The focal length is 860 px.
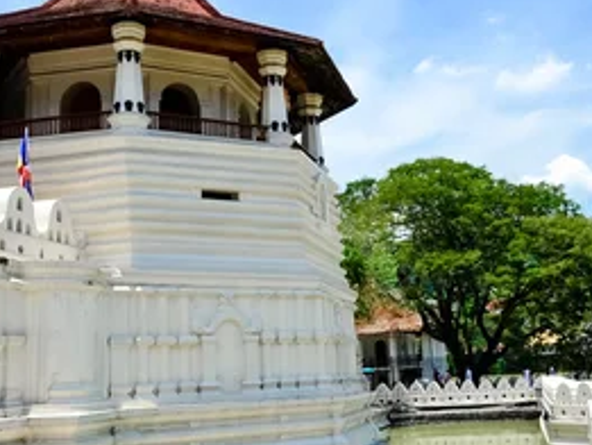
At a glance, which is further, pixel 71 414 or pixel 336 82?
pixel 336 82

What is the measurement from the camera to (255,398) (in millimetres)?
15081

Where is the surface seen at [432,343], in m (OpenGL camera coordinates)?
(8.14, -7.20, -51.51)

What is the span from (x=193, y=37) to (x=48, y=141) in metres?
3.33

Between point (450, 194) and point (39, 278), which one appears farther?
point (450, 194)

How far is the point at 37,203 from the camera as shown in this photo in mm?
14430

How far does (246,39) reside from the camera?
16460mm

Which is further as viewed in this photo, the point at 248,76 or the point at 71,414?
the point at 248,76

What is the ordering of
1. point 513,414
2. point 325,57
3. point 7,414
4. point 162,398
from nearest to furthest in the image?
point 7,414 < point 162,398 < point 325,57 < point 513,414

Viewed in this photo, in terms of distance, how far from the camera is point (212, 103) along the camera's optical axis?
1827 centimetres

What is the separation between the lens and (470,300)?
40952mm

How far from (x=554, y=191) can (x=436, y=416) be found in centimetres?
1272

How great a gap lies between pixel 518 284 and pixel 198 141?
940 inches

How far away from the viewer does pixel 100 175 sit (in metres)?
15.7

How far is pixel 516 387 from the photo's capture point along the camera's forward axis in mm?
33813

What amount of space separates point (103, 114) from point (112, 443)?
613 centimetres

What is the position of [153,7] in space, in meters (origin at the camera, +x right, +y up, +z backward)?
(-2.55, 3.85, -15.39)

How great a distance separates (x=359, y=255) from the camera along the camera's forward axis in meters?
36.1

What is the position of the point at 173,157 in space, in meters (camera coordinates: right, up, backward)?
(-2.25, 1.20, -16.00)

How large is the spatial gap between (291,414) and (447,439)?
13.1 metres

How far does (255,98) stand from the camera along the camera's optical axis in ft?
66.3

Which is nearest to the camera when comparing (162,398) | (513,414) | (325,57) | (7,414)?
(7,414)

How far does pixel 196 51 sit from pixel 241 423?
7593 millimetres
